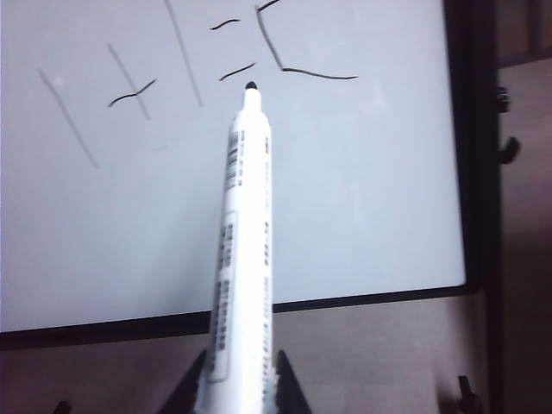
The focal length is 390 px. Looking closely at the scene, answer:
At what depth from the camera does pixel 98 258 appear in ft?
1.742

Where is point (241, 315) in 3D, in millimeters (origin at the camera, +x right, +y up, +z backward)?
(-9, -26, -92)

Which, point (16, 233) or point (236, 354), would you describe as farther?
point (16, 233)

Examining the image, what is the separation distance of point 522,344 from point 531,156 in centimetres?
106.1

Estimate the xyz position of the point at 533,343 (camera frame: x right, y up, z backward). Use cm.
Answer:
(70.2, -38.4, -109.3)

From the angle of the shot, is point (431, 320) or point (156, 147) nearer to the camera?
point (156, 147)

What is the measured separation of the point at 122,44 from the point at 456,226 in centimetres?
38.9

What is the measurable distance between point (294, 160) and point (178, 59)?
0.149 meters

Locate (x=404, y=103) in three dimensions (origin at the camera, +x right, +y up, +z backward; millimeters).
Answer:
(116, 95, -367)

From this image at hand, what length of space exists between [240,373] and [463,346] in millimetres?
1255

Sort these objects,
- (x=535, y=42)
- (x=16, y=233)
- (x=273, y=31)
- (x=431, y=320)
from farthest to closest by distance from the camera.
1. (x=535, y=42)
2. (x=431, y=320)
3. (x=16, y=233)
4. (x=273, y=31)

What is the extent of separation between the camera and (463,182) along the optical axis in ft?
1.306

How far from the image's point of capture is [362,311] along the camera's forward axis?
4.489 feet

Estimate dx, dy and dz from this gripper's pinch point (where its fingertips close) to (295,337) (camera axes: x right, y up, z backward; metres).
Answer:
(0.059, -0.420, -1.265)

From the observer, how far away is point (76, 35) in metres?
0.374

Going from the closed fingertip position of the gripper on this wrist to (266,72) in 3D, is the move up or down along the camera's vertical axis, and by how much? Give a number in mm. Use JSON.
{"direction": "up", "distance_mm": 162}

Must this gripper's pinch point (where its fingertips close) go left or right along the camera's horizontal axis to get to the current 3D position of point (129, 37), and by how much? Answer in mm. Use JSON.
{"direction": "left", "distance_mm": 132}

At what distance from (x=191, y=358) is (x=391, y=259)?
1.164 m

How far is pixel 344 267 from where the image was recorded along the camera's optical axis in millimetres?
484

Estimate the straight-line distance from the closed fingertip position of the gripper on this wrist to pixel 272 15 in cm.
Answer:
31.9

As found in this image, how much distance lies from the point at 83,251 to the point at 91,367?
1.254 metres

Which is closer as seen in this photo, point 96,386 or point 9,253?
point 9,253

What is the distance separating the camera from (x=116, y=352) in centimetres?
157.0

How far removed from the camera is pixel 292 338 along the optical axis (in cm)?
136.0

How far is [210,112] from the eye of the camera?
0.397 metres

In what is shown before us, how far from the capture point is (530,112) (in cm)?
214.6

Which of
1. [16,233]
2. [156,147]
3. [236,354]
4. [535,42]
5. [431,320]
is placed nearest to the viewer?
[236,354]
